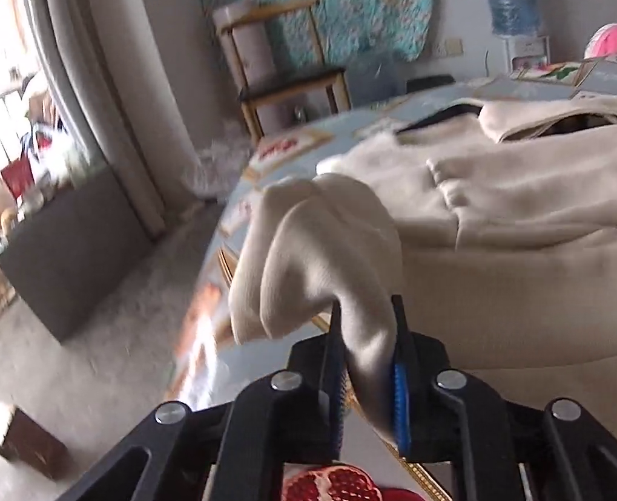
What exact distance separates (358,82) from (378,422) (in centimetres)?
174.0

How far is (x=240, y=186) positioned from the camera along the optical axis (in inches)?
17.93

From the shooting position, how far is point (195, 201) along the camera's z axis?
1.60 m

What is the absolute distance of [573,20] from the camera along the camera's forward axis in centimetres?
131.6

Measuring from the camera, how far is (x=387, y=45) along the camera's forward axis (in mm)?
1616

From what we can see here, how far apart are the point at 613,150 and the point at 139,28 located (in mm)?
1605

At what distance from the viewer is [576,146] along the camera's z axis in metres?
0.25

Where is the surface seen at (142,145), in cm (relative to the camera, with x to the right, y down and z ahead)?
(-77.5, -45.9, 154.5)

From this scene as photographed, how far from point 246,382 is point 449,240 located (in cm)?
13.9

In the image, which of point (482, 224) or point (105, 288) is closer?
point (482, 224)

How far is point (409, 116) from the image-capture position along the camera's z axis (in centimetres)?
45.8

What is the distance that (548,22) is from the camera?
1366 millimetres

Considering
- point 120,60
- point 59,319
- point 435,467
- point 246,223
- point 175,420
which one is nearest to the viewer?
point 175,420

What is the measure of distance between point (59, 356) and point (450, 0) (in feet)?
7.43

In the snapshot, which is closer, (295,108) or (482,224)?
(482,224)

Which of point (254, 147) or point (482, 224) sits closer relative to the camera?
point (482, 224)

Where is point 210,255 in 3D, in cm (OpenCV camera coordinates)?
(-9.7, 0.5, 35.9)

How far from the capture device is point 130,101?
1.42 meters

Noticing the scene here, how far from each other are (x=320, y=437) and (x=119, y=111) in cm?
169.4

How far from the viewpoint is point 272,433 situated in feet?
0.22

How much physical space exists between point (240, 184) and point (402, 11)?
1.60 metres

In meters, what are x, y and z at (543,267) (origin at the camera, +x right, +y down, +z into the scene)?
(0.117, 0.011, 0.161)

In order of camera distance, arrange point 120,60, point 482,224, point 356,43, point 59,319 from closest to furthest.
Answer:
point 482,224 → point 59,319 → point 120,60 → point 356,43
